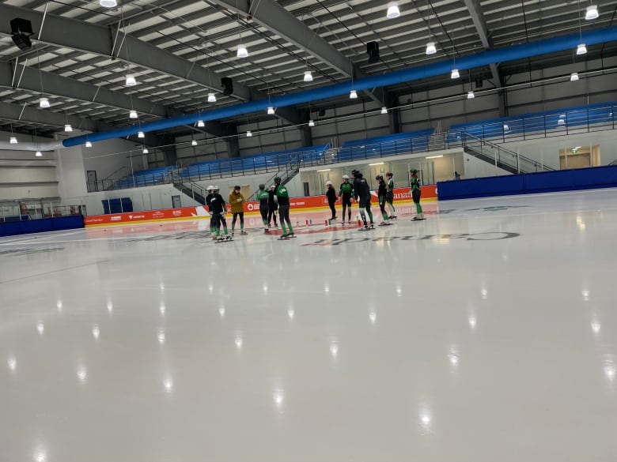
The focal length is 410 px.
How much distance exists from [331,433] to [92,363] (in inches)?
82.9

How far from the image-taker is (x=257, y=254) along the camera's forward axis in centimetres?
837

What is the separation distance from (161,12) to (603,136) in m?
24.7

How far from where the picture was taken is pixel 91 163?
122ft

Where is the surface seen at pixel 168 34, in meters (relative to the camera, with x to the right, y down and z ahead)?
(-6.44, -9.09, 18.95)

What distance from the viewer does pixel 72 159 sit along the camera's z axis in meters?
36.8

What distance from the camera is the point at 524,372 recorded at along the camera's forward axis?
233 cm

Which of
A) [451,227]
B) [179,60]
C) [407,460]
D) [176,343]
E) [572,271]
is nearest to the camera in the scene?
[407,460]

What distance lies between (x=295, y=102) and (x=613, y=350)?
26.0 metres

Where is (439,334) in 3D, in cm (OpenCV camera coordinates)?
(96, 76, 302)

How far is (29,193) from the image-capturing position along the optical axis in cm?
3588

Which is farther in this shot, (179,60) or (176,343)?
(179,60)

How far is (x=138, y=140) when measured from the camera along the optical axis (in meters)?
40.5

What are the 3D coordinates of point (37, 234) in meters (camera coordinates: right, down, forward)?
(-17.12, 0.25, 25.95)

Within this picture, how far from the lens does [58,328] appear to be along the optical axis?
4.13 metres

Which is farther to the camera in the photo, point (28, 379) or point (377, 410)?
point (28, 379)

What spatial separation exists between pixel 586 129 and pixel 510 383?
1146 inches

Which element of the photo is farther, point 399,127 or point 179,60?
point 399,127

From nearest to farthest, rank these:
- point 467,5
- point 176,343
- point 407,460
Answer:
point 407,460 → point 176,343 → point 467,5

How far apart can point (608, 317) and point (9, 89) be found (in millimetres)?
31488

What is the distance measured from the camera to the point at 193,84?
89.7 feet

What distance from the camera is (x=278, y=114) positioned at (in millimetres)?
32688

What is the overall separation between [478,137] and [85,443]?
99.0 feet
